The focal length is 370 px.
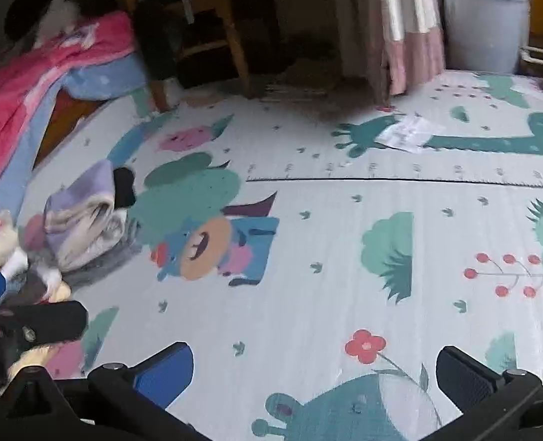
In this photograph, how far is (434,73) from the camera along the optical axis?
0.956 metres

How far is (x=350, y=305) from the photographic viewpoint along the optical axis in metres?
0.576

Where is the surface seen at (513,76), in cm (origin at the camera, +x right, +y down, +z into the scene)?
(85.4, -55.5, 106.4)

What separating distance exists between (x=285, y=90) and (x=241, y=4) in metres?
0.365

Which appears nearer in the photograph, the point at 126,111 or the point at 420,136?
the point at 420,136

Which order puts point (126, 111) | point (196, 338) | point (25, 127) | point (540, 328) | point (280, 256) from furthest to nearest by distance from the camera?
point (126, 111) → point (25, 127) → point (280, 256) → point (196, 338) → point (540, 328)

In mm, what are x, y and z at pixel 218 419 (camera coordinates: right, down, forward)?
(-84, 287, 482)

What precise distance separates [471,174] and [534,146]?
246mm

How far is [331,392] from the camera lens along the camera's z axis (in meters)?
0.475

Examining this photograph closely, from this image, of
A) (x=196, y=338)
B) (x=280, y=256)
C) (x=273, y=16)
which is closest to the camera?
(x=196, y=338)

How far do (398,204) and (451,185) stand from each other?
13.5 centimetres

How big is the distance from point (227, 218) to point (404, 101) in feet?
2.113

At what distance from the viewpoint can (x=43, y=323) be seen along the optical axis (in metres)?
0.128

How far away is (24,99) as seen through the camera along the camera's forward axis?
783 mm

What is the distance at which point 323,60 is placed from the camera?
129.0 centimetres

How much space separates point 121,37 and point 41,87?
1.301 ft

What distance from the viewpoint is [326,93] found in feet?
3.742

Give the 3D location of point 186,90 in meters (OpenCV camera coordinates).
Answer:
(-0.374, -0.566, 1.515)

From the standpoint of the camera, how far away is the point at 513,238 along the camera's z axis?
584mm

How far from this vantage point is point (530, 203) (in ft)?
2.078

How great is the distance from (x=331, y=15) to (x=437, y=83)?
1.779ft

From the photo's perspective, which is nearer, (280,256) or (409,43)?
(280,256)
